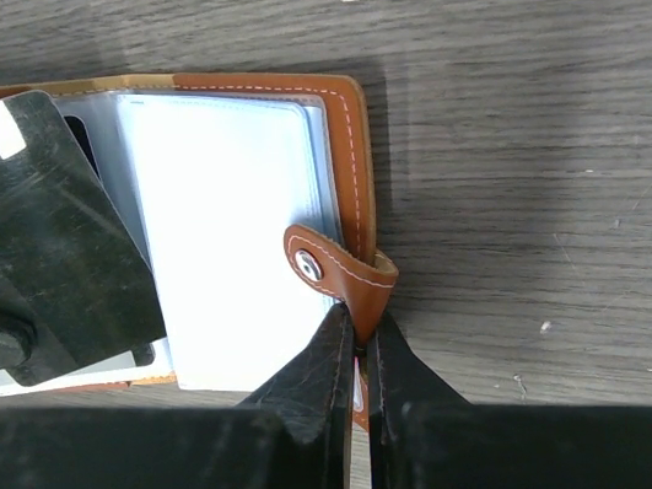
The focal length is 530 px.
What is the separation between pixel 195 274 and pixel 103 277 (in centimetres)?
2.9

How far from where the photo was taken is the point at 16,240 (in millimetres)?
156

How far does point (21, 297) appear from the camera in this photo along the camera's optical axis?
0.533ft

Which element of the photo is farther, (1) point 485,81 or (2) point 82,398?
(2) point 82,398

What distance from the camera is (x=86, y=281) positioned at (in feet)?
0.543

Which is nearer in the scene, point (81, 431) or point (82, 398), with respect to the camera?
point (81, 431)

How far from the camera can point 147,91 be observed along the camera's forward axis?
0.481 ft

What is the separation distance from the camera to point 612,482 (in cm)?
3.0

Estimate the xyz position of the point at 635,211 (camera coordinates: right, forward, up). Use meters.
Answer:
(0.067, 0.110, 0.007)

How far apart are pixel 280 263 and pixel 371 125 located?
0.045 m

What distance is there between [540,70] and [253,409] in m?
0.099

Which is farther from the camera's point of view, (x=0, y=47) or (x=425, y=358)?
(x=0, y=47)

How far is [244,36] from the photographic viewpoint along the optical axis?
0.135m

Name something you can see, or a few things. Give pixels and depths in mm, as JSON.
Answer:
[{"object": "snap strap", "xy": [334, 269], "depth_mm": 128}]

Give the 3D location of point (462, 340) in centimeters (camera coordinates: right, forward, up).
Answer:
(3.8, 14.3, -2.6)

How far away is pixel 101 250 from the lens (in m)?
0.162

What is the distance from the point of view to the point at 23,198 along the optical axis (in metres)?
0.152

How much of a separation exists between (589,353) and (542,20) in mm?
80
